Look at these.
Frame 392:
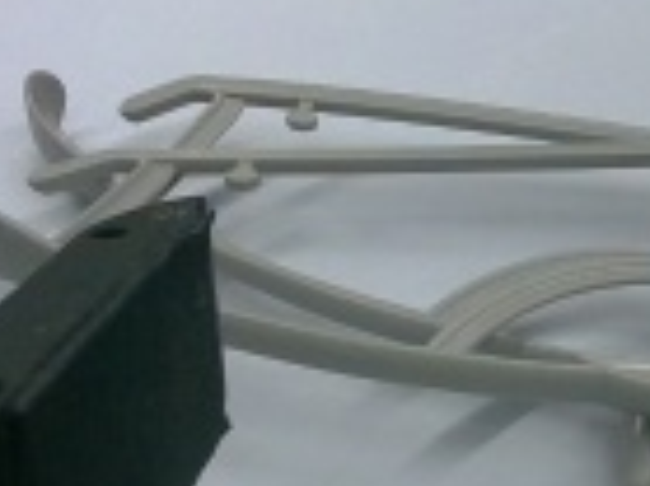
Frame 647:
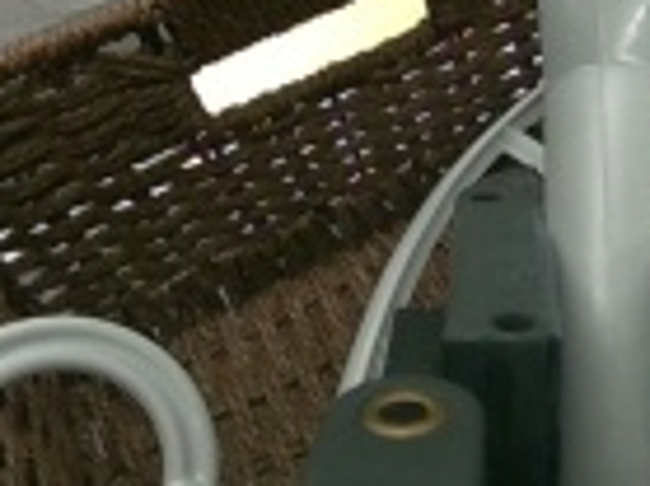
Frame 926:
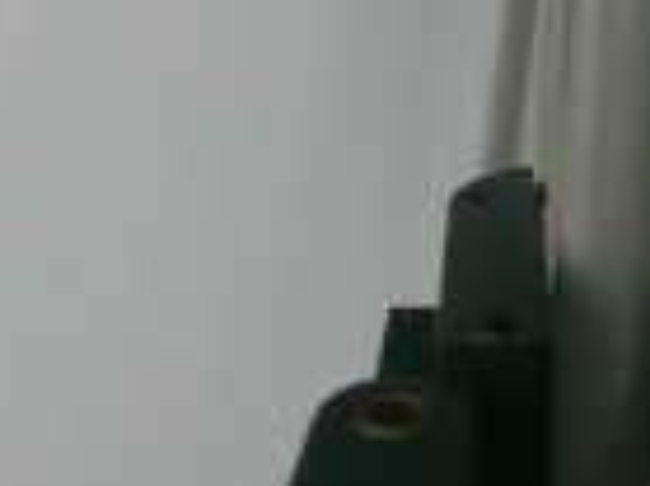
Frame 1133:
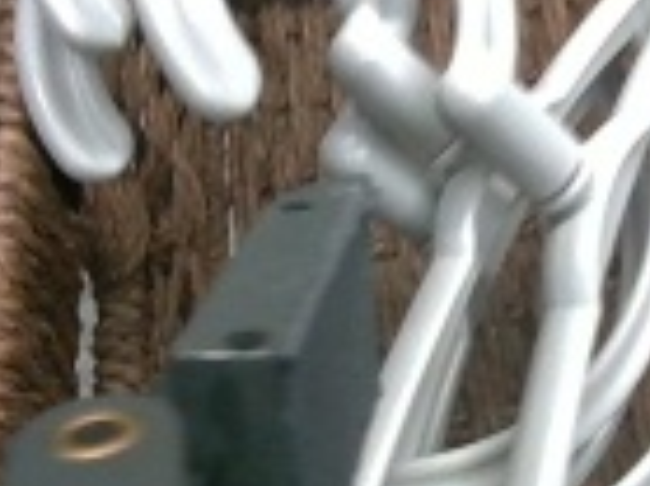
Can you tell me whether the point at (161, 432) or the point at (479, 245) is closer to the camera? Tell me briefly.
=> It's the point at (161, 432).
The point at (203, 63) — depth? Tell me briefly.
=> Its depth is about 5.6 in.
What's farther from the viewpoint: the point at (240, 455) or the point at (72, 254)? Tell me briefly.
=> I think the point at (72, 254).
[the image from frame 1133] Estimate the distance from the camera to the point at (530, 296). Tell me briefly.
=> About 10.0 in from the camera.
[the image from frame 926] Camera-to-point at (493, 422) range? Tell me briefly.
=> It's roughly 3.1 in from the lens.
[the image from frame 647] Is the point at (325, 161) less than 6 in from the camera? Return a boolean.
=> False
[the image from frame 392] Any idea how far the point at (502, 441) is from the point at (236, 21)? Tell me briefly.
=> ~9.9 in
